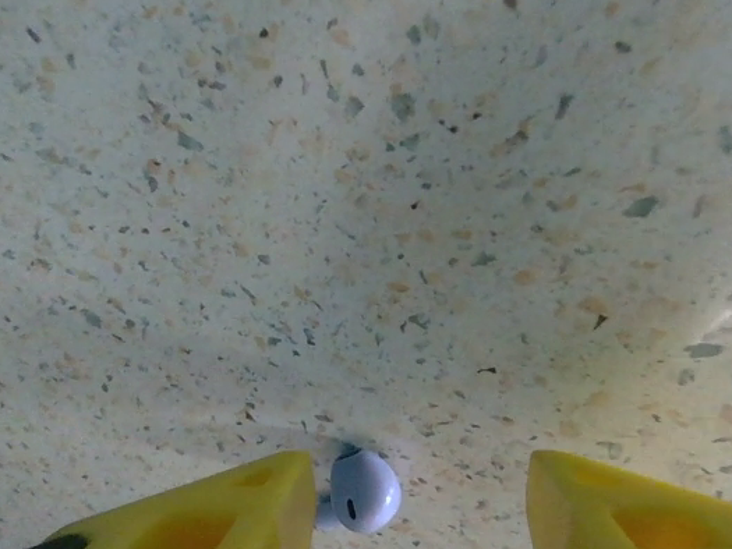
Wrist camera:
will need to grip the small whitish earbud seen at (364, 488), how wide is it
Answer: 1.5 centimeters
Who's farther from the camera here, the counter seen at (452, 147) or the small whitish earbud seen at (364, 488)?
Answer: the small whitish earbud
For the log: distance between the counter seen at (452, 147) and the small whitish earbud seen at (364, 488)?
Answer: 7.2 centimeters
